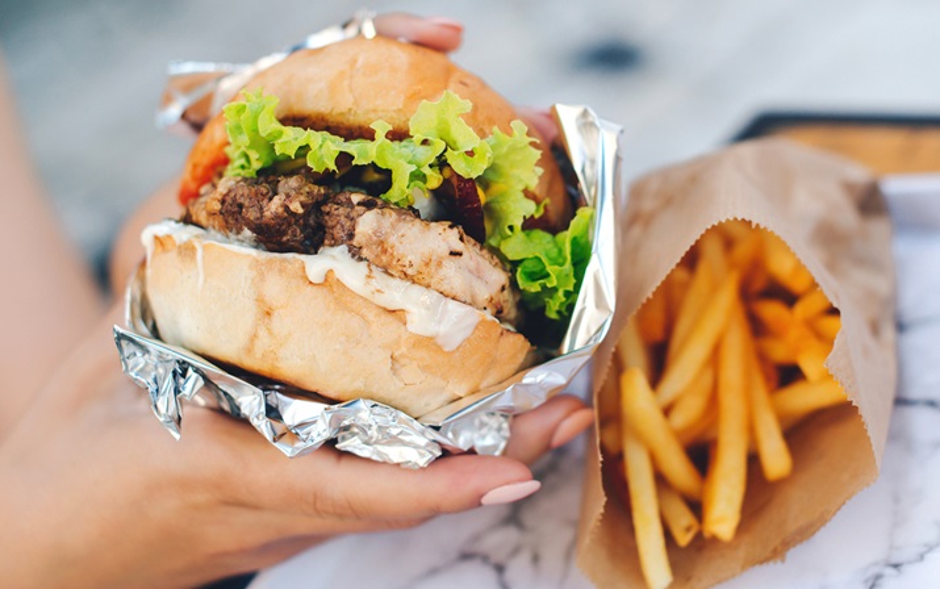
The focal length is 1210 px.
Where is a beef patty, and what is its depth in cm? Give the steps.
Position in the image: (359, 232)
Endpoints: (204, 189), (514, 289)
Apparent size = √((514 - 204)² + (289 - 189)²) = 326 px
Real size ≈ 8.8 cm
Depth = focal length · real size / apparent size = 1210 · 8.8 / 326 = 32.7 cm
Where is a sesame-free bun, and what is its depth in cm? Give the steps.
Position in the image: (313, 329)
Endpoints: (147, 279), (505, 379)
Apparent size = √((505 - 147)² + (379 - 279)²) = 372 px
Real size ≈ 10.0 cm
Depth = focal length · real size / apparent size = 1210 · 10.0 / 372 = 32.5 cm
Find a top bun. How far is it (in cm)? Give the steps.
Position in the image: (391, 100)
Endpoints: (259, 74), (548, 147)
Apparent size = √((548 - 259)² + (147 - 74)²) = 298 px
Real size ≈ 8.4 cm
Depth = focal length · real size / apparent size = 1210 · 8.4 / 298 = 34.1 cm
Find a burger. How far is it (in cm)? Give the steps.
Position in the image: (367, 230)
Endpoints: (142, 238), (588, 226)
Apparent size = √((588 - 142)² + (238 - 226)²) = 446 px
Real size ≈ 12.1 cm
Depth = focal length · real size / apparent size = 1210 · 12.1 / 446 = 32.8 cm
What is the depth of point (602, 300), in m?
0.344
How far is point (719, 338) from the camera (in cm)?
38.3
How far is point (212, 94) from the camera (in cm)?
40.8
